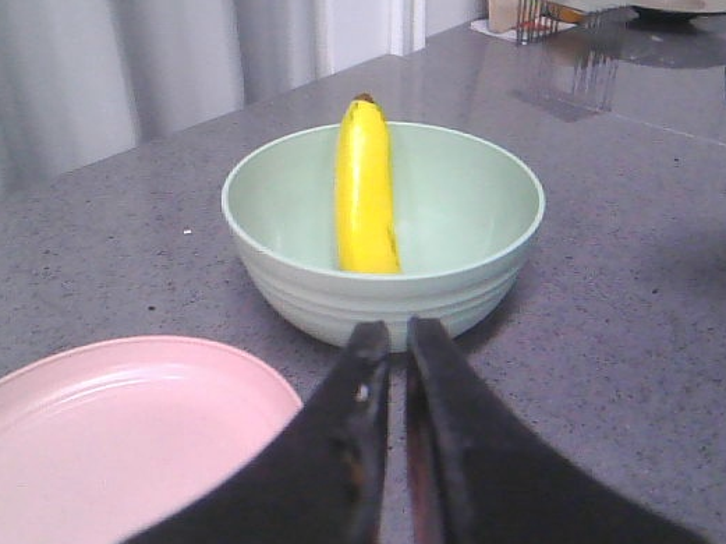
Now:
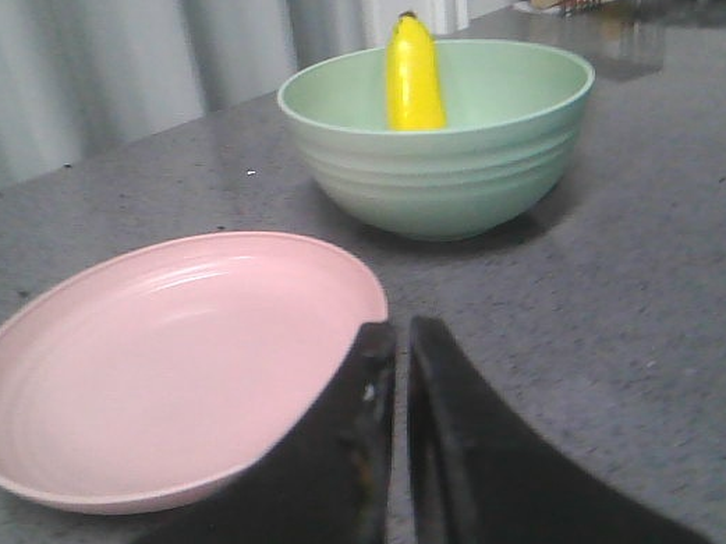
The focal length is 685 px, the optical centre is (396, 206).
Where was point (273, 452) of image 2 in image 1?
on the gripper
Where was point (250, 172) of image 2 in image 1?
[186, 231]
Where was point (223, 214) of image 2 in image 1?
[155, 288]
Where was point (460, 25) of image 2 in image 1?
[416, 46]
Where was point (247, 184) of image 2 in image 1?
[183, 247]
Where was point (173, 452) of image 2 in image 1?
out of view
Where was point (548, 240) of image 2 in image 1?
[488, 350]
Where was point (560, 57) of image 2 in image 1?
[514, 161]
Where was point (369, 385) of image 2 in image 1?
on the gripper
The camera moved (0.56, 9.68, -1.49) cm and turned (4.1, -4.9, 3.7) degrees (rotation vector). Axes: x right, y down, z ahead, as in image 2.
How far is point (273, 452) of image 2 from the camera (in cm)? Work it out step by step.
In image 1: it moves with the camera, so can't triangulate
Depth by eye ≈ 7.2 cm
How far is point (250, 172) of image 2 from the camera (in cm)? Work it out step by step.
In image 1: (186, 231)
Lens distortion: small
With the camera's turn undone = (186, 231) rotated by (-4.1, 4.9, -3.7) degrees = (251, 291)
Parallax in y = 291 - 172 = 119 px
Pixels from centre = 291 - 206 = 85 px
Depth = (focal length * move down - pixels from centre * move ahead) / parallax = (685 * 9.68 - 85 * (-1.49)) / 119 = (6630.8 - (-126.65)) / 119 = 6757.45 / 119 = 56.8 cm
